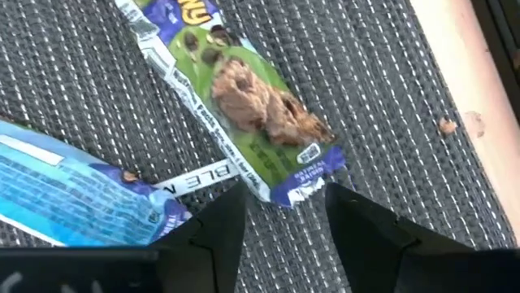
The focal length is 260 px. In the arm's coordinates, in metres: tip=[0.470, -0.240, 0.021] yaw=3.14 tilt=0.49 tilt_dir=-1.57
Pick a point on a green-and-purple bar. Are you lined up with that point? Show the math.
Green-and-purple bar: at (243, 97)
Spot straight below the gripper: (285, 191)
Gap right in the image ~ -0.019 m
Gap up in the image ~ 0.040 m
Image right, in the arm's axes = (cos(yaw), sin(yaw)) = (cos(3.14), sin(3.14)) = (-1.000, 0.002)
Image up, in the arm's axes = (-sin(yaw), cos(yaw)) = (-0.002, -1.000)
Move = gap right * image right + gap up * image up = -0.019 * (-1.000, 0.002) + 0.040 * (-0.002, -1.000) = (0.019, -0.040) m
New position = tip + move = (0.470, -0.240) + (0.019, -0.040) = (0.489, -0.280) m
Distance to move = sqrt(0.019**2 + (-0.040)**2) = 0.044 m
Lined up (within 0.02 m)? 0.044 >= 0.02, so no
